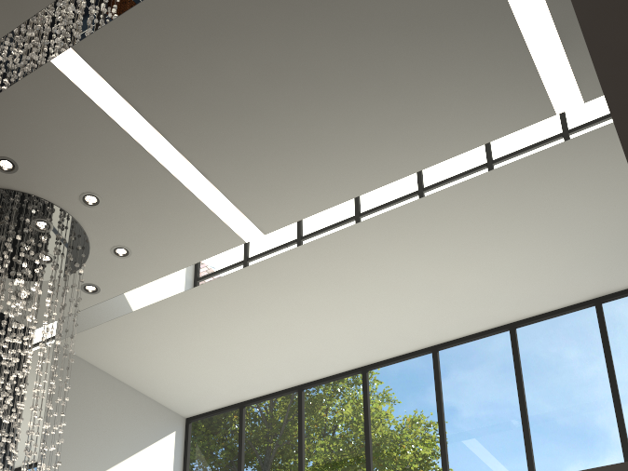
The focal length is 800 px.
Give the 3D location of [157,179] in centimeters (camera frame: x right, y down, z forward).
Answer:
(-127, -44, 676)

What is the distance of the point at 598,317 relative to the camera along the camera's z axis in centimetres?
810

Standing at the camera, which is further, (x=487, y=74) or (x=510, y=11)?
(x=487, y=74)

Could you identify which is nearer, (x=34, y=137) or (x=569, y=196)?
(x=34, y=137)

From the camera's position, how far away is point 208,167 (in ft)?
21.9

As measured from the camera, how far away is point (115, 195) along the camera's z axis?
6.91m

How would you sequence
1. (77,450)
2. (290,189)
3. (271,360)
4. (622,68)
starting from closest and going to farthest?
(622,68), (290,189), (77,450), (271,360)

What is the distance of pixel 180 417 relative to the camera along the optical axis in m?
10.2

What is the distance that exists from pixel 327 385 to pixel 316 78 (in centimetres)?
439

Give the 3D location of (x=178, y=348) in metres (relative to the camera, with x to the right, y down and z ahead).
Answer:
(-1.51, 1.23, 8.87)

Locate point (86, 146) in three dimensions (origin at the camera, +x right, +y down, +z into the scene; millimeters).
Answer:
(-1757, -664, 6462)

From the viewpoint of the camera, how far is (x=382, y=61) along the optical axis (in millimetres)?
5934

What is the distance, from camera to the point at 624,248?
7626 millimetres

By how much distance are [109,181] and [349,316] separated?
2907 millimetres

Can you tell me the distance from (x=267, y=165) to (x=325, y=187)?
54 centimetres

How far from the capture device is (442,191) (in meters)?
6.96

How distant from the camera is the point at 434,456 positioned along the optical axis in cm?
817

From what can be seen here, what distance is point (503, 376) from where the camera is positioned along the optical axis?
829 centimetres

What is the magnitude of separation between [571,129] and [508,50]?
0.96m

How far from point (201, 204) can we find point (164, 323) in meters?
1.96

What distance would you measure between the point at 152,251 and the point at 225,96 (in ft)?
6.44

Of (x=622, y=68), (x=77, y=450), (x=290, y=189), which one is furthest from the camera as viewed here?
(x=77, y=450)

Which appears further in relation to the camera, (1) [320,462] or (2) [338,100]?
(1) [320,462]
